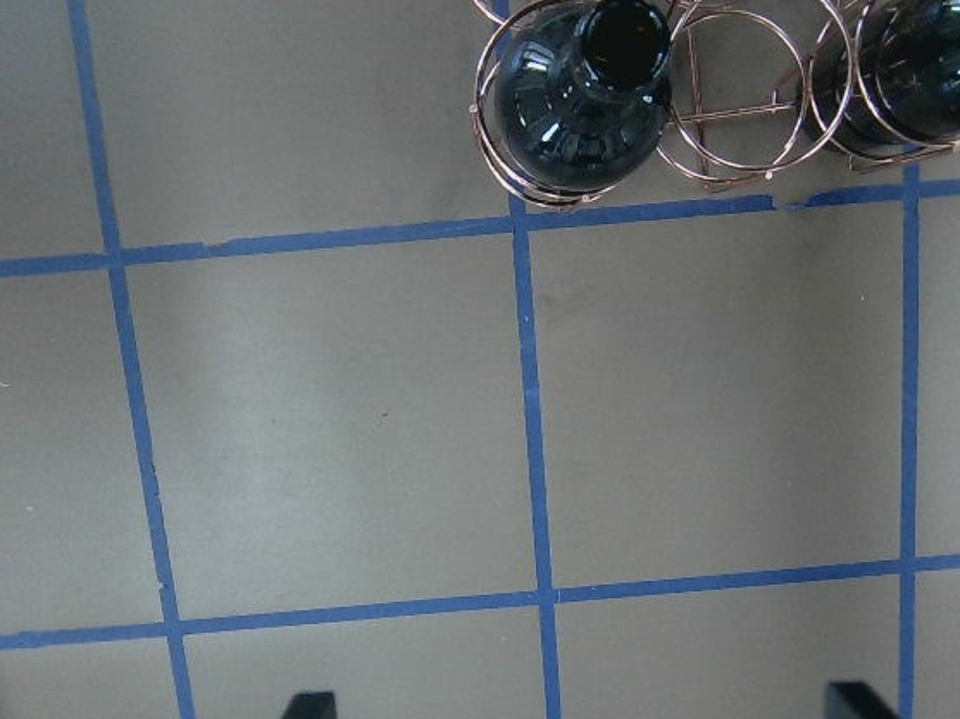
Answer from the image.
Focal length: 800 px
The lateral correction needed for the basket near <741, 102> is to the right.
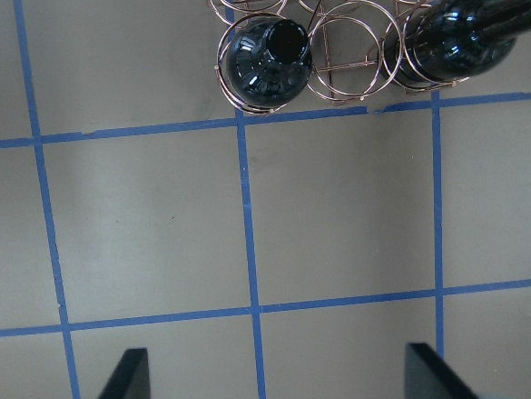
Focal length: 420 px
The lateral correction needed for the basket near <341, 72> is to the right.
